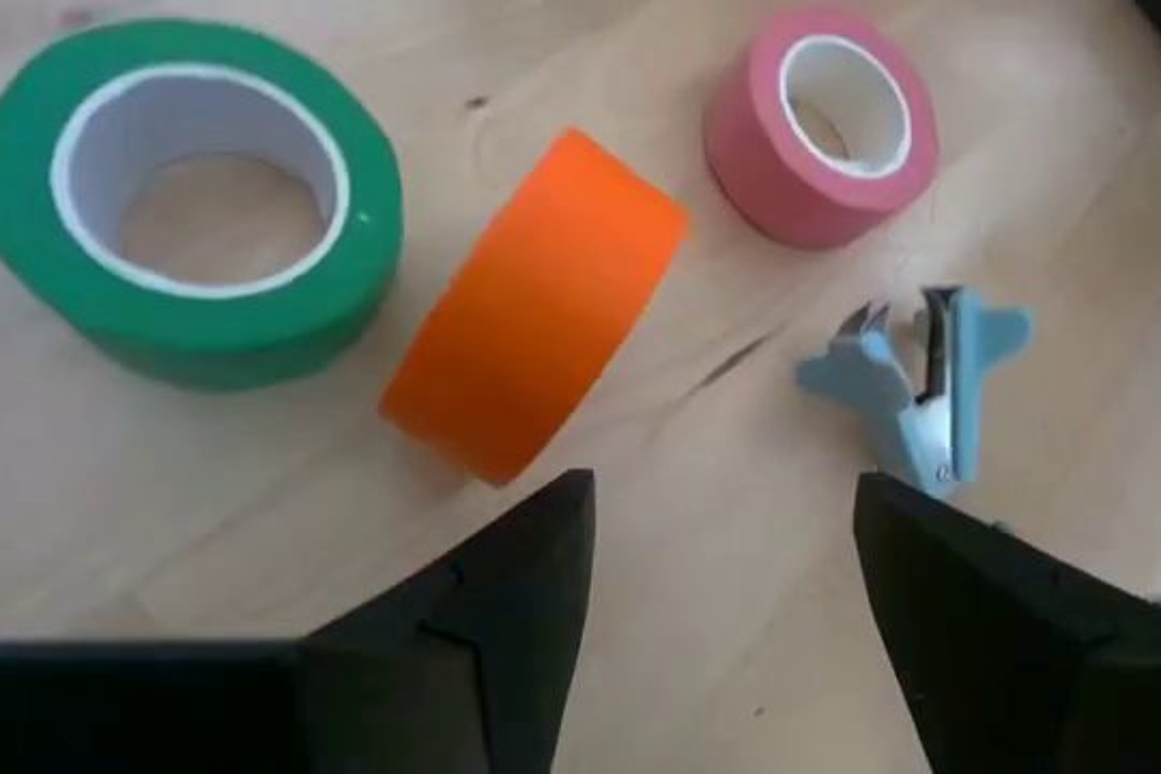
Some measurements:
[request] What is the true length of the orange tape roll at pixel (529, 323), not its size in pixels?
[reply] about 53 millimetres
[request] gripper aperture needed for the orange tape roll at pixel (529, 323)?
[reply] about 23 millimetres
